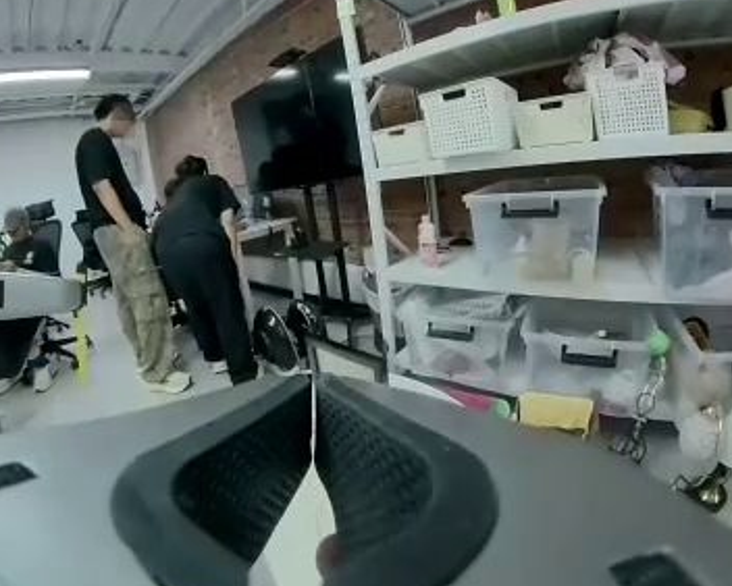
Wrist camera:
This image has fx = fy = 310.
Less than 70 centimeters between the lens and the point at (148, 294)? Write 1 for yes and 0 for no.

0

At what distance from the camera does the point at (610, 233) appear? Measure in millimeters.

1303 millimeters

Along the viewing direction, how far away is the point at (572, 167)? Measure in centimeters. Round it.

130 centimeters

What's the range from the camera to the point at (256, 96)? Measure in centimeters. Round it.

165 centimeters

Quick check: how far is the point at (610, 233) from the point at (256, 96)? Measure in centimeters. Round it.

211 centimeters

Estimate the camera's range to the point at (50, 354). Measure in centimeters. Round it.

188 centimeters

